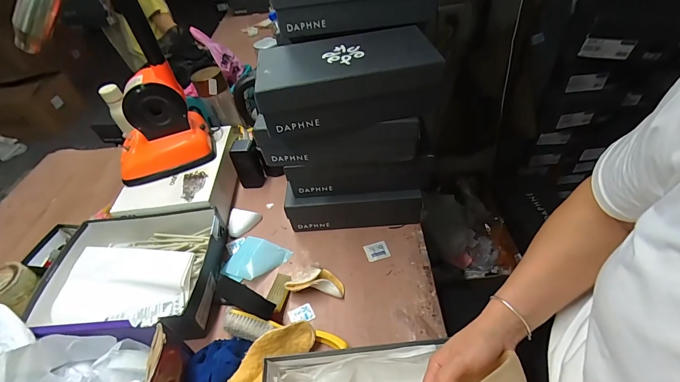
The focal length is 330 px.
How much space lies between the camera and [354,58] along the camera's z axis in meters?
0.549

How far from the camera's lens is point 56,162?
1.081 metres

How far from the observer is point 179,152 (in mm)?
790

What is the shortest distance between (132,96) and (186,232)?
1.047 feet

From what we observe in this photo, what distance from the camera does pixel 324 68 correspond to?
1.760 ft

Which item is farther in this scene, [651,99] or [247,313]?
[651,99]

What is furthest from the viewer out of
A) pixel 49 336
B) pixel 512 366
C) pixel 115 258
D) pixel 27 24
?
pixel 115 258

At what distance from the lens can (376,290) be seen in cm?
65.8

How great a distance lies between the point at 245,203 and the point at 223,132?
0.711ft

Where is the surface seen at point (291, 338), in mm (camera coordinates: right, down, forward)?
(-85, 257, 577)

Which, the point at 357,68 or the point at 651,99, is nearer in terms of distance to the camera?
the point at 357,68

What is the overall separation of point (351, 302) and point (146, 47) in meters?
0.649

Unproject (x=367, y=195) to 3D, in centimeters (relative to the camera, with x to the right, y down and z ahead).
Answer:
(6.0, 0.9, 71.0)

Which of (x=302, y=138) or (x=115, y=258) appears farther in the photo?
(x=115, y=258)

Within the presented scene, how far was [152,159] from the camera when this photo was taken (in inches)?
30.56

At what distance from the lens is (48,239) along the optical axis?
0.783m

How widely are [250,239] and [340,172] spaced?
0.268 m

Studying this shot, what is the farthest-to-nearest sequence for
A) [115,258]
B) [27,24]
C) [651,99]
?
[651,99]
[115,258]
[27,24]

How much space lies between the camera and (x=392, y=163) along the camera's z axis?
24.84 inches

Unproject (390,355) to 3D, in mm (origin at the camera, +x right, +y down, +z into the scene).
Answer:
(78, 252, 510)

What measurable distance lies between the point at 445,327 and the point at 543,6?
2.683ft

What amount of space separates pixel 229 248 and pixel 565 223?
643 mm

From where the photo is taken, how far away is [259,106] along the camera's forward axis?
1.691 ft
